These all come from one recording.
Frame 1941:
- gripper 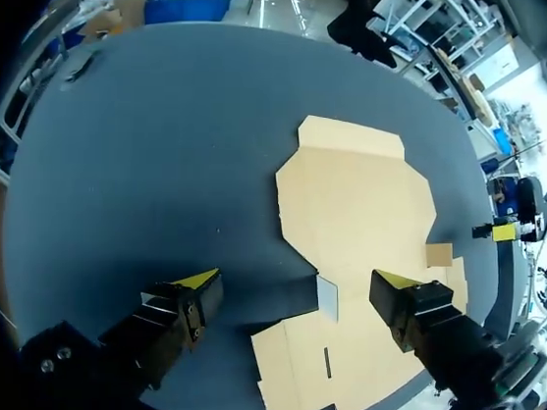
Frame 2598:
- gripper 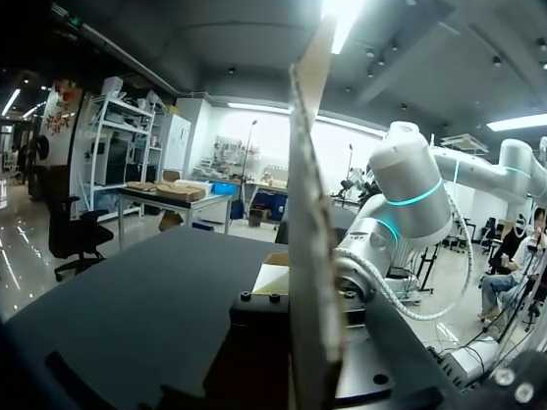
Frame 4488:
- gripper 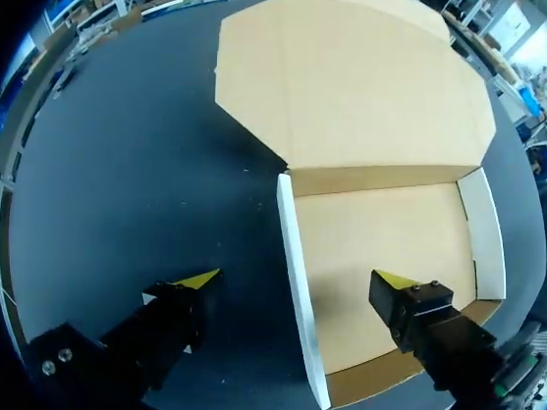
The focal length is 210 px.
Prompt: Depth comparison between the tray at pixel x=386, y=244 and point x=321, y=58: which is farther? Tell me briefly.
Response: The tray at pixel x=386, y=244, it's more distant.

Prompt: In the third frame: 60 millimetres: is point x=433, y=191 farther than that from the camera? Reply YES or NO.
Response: YES

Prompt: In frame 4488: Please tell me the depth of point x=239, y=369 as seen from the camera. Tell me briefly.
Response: About 112 millimetres.

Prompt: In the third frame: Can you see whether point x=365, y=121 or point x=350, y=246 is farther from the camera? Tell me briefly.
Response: Point x=350, y=246, by depth.

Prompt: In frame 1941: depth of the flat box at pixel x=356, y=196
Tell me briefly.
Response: Roughly 235 millimetres from the viewpoint.

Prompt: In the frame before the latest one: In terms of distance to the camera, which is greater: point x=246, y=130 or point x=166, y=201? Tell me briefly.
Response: point x=246, y=130

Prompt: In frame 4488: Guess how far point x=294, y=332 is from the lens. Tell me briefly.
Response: 122 millimetres.

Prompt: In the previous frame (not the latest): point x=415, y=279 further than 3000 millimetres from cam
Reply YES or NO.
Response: NO

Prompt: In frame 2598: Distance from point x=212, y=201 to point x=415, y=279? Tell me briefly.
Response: Roughly 1934 millimetres in a straight line.

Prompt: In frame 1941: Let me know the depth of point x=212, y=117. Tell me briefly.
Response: The camera is 212 millimetres from point x=212, y=117.

